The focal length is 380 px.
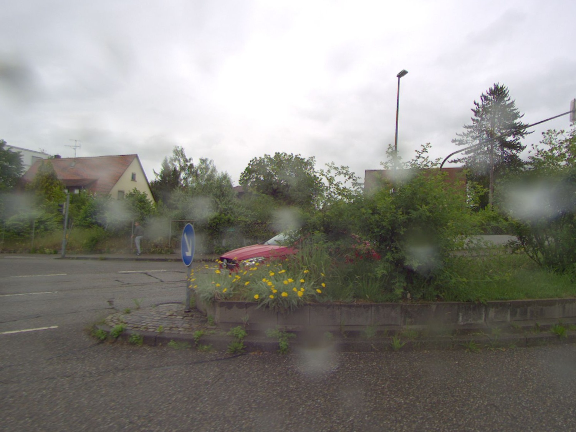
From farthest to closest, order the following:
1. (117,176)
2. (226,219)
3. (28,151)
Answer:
(28,151)
(117,176)
(226,219)

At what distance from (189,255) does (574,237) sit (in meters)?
6.70

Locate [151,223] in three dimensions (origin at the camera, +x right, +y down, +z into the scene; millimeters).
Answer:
(-8031, 423, 21885)

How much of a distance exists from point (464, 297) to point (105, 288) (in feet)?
23.2

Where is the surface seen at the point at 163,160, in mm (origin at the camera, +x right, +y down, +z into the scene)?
(-22963, -9812, 68504)

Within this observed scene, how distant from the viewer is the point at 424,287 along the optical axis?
5277 mm

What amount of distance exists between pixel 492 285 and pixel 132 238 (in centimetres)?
1920

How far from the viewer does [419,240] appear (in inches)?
223

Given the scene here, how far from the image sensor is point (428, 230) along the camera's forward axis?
5647mm

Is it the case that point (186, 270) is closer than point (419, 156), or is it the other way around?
point (186, 270)

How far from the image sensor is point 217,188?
2108 centimetres

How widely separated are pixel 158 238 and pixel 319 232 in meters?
15.9

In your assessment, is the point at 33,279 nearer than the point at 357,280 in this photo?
No

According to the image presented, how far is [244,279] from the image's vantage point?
6098 mm

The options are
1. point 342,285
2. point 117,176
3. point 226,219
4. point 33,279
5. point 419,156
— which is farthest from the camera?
point 117,176

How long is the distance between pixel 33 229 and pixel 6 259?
18993mm

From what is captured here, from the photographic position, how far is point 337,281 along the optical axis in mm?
5702

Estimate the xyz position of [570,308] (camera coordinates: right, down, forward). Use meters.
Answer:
(4.11, 1.29, 5.66)

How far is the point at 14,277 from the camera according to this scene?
978 centimetres

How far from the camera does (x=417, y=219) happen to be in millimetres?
5322

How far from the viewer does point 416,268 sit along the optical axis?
5.56 m

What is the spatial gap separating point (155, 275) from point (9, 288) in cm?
344
